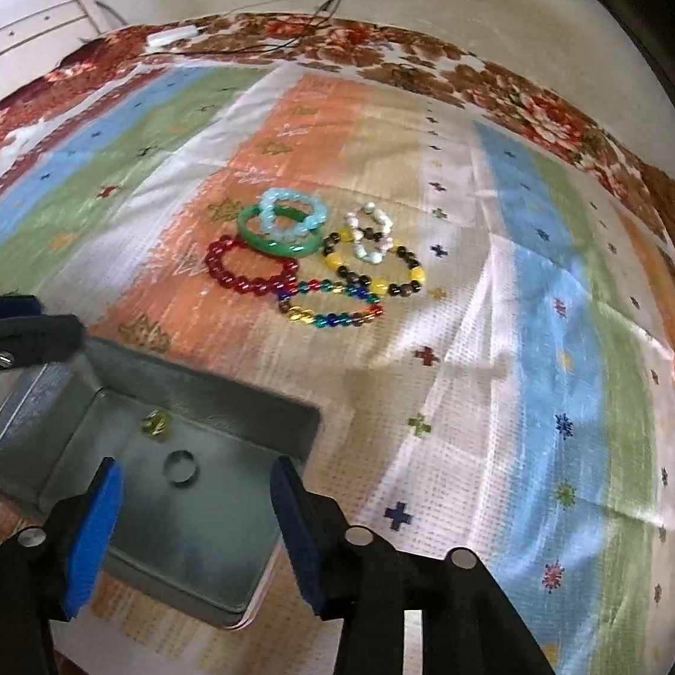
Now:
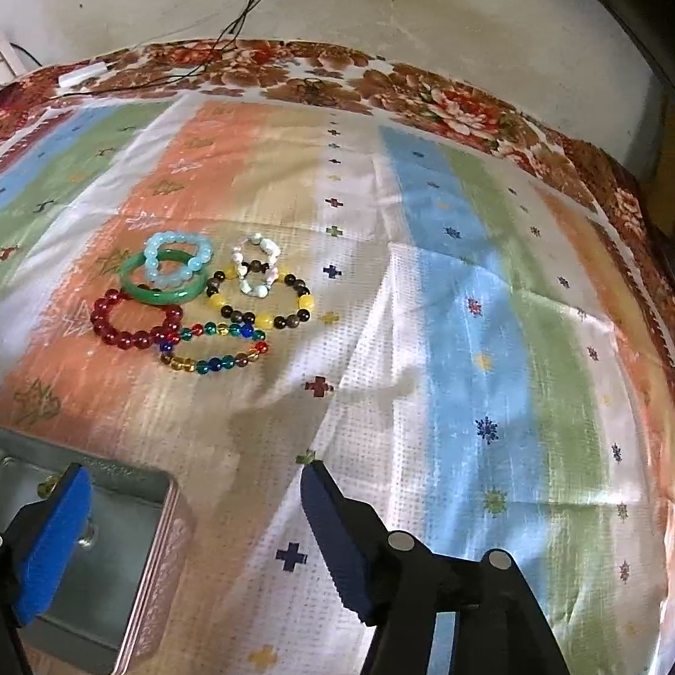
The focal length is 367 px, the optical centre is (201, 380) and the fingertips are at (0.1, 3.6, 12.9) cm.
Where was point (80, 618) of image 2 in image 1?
[184, 573]
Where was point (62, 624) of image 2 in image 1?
[168, 580]
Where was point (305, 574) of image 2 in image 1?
[408, 534]
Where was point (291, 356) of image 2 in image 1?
[402, 323]
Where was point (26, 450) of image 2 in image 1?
[132, 381]
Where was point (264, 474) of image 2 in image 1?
[377, 432]
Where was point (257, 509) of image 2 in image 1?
[368, 466]
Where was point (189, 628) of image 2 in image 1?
[289, 582]
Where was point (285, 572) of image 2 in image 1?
[392, 530]
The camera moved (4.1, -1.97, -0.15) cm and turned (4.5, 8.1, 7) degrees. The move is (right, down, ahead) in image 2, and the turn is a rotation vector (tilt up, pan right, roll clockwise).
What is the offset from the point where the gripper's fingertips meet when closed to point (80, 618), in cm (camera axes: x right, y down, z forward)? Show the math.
Same point in image 1: (184, 573)
Lens distortion: too large to triangulate
Depth ≈ 16.8 cm
Right of the camera ≈ -6.9 cm
Down from the camera ≈ 13.5 cm
Offset = (right, down, depth) - fingertips = (-6.9, 13.5, 16.8) - (0.1, 3.6, 12.9) = (-7.0, 9.9, 3.9) cm
Between the fingers? no
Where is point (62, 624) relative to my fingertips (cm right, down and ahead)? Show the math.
Same point in image 1: (168, 580)
Lens distortion: too large to triangulate
Depth ≈ 16.5 cm
Right of the camera ≈ -8.0 cm
Down from the camera ≈ 14.0 cm
Offset = (right, down, depth) - fingertips = (-8.0, 14.0, 16.5) - (0.1, 3.6, 12.9) = (-8.1, 10.4, 3.6) cm
Between the fingers? no
